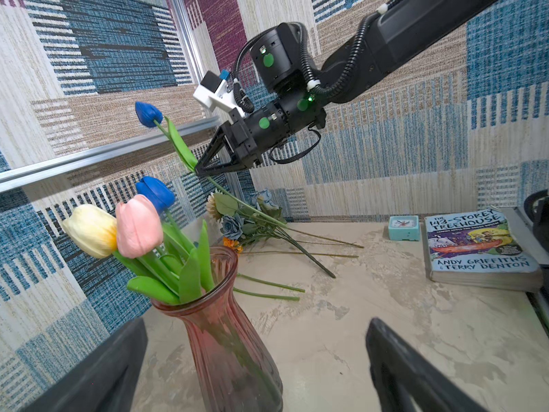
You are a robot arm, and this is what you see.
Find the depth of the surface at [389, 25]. Roughly 261 mm.
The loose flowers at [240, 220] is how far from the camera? Roughly 678 mm from the viewpoint.
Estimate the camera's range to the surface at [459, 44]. Maybe 497 mm.
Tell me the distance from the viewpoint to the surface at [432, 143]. Around 590 mm.
